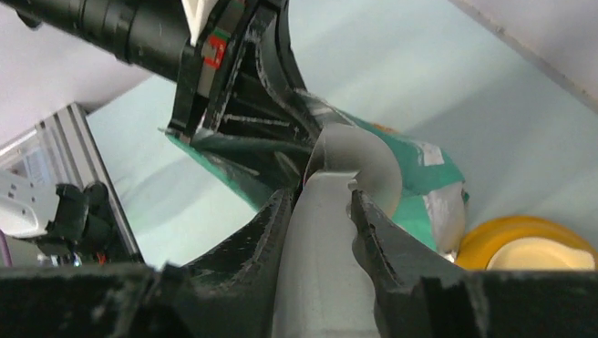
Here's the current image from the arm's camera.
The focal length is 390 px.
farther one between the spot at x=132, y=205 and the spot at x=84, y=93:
the spot at x=84, y=93
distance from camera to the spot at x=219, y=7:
0.18 meters
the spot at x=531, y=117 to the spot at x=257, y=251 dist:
0.63 meters
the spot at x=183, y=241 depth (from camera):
0.63 meters
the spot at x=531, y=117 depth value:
0.59 meters
